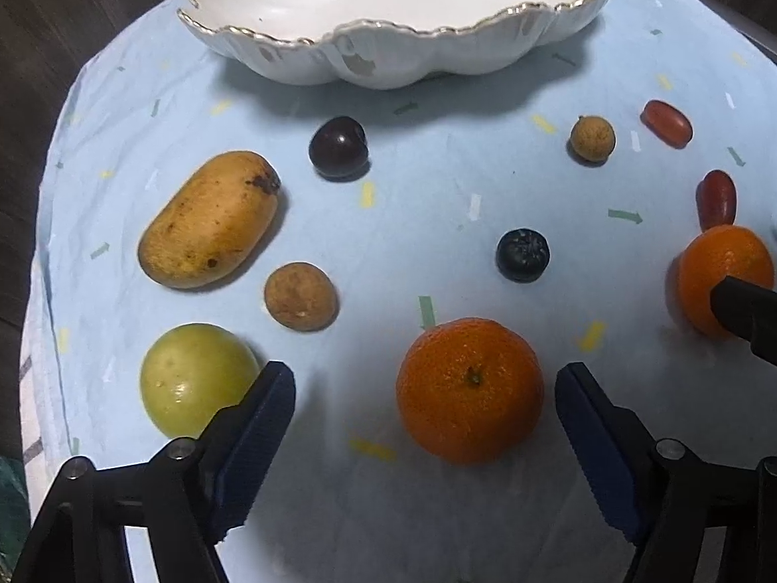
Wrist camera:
If the robot kept only the left half of the image, would the yellow mango located at 210,220 still be visible?
A: no B: yes
Answer:
B
Suppose someone exchanges the positions of the brown longan located at 301,295 and the orange located at 470,390; where would the brown longan located at 301,295 sit relative to the orange located at 470,390 in the photo, left or right?
A: left B: right
Answer:
B
Which is less likely to get stuck when fed through a small hole, the orange located at 470,390 or the small blackish fruit located at 522,255?
A: the small blackish fruit B: the orange
Answer:
A
Turn the image a quarter turn anticlockwise: which of the yellow mango located at 210,220 or the orange located at 470,390 is then nearer the right-hand edge?
A: the yellow mango B: the orange
Answer:
B
If this image were projected onto a see-through screen, is the green round fruit located at 198,380 on the right or left for viewers behind the screen?
A: right B: left
Answer:
A
Trading the positions of the small blackish fruit located at 522,255 and the yellow mango located at 210,220, which of them, the small blackish fruit located at 522,255 or the yellow mango located at 210,220, moves to the left?
A: the small blackish fruit B: the yellow mango
Answer:
A
